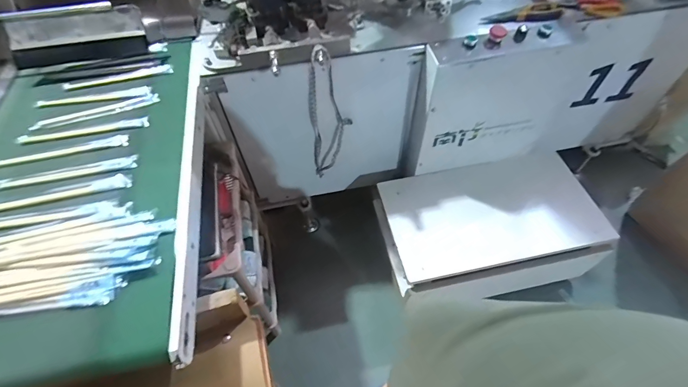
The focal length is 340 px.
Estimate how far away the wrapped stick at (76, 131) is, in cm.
62.4
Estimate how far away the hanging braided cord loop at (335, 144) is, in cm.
87.3
